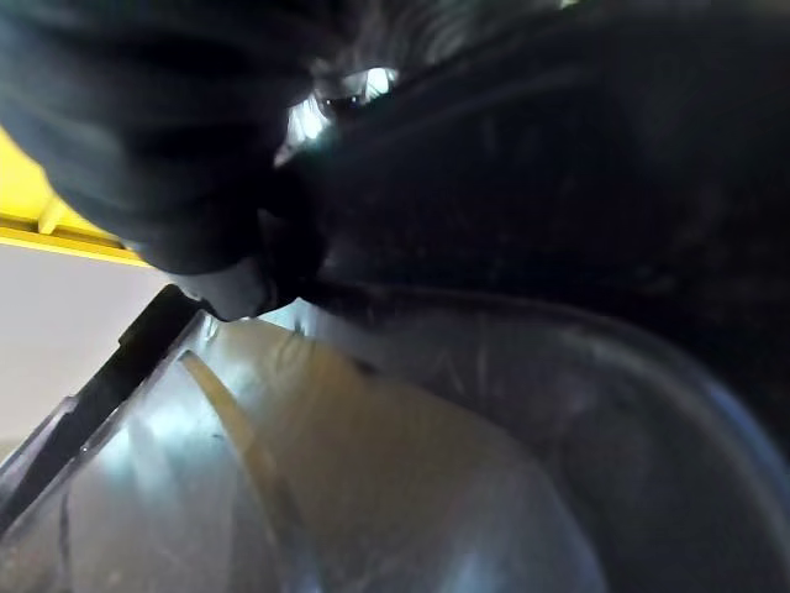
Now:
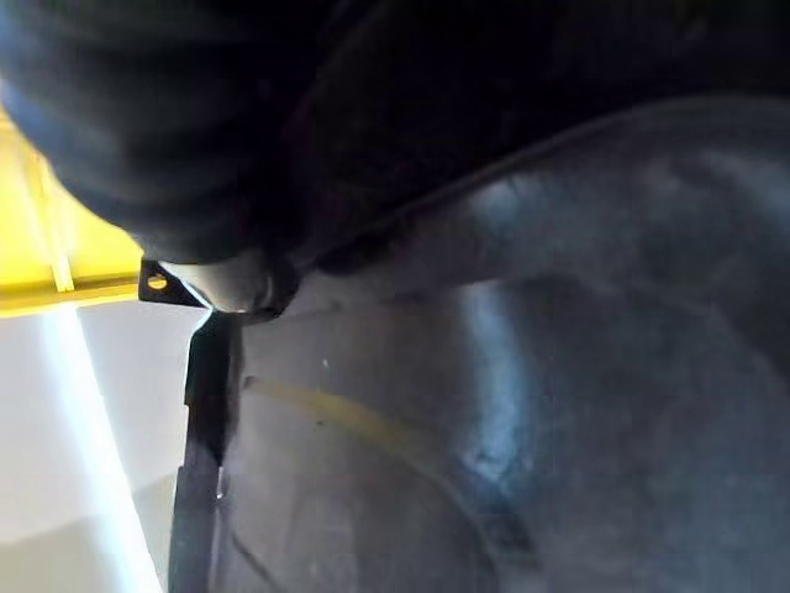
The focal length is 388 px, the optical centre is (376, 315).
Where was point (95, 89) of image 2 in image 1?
on the gripper
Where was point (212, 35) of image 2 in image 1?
on the gripper
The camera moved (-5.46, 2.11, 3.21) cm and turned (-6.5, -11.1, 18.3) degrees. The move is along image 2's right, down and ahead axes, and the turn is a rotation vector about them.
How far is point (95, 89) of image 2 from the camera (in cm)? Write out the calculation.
Same point in image 1: it moves with the camera, so can't triangulate
Estimated depth ≈ 4.4 cm
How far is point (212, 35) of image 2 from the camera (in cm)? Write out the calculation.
Same point in image 1: it moves with the camera, so can't triangulate
Estimated depth ≈ 4.4 cm
